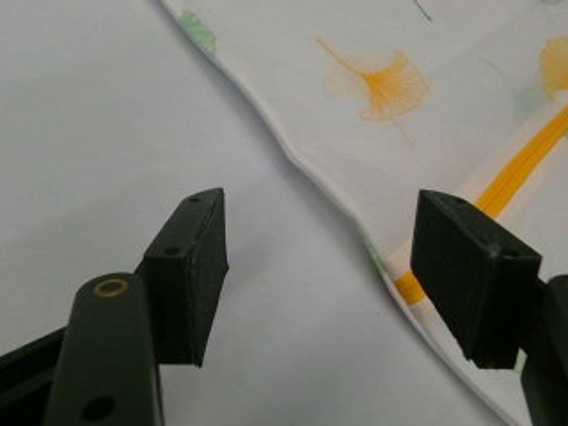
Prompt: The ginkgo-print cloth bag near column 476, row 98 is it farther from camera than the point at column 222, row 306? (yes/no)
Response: Yes.

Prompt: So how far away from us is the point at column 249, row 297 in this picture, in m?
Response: The point at column 249, row 297 sits 0.143 m from the camera.

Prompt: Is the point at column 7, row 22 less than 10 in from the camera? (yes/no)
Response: Yes.

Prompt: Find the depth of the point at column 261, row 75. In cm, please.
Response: From the lens, the point at column 261, row 75 is about 17.9 cm away.

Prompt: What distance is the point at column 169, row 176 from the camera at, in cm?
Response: Seen from the camera, the point at column 169, row 176 lies at a depth of 15.1 cm.

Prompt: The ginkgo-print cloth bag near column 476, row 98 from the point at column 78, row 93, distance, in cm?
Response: The 3D distance between the ginkgo-print cloth bag near column 476, row 98 and the point at column 78, row 93 comes to 19.9 cm.

